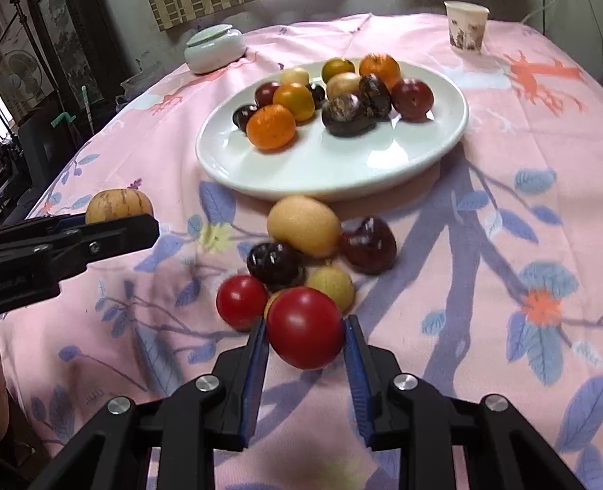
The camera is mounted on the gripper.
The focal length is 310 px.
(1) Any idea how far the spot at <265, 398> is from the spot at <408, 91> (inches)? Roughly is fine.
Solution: 10
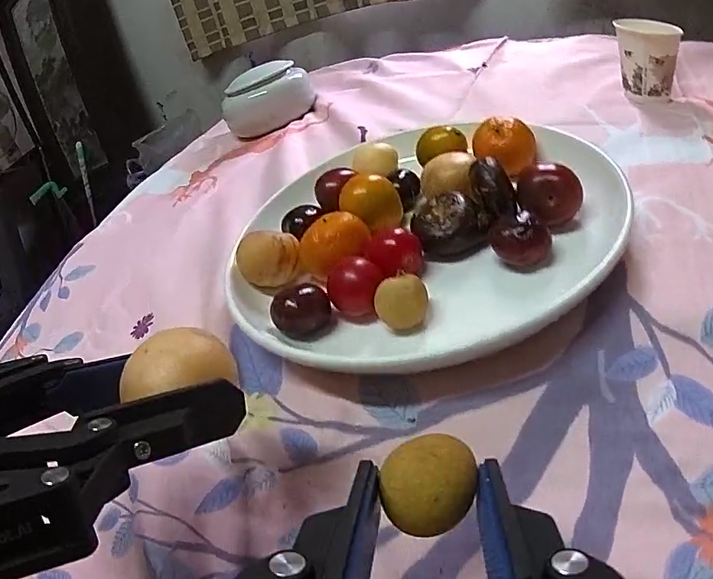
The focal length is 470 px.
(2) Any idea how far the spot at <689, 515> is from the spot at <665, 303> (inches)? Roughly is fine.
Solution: 4
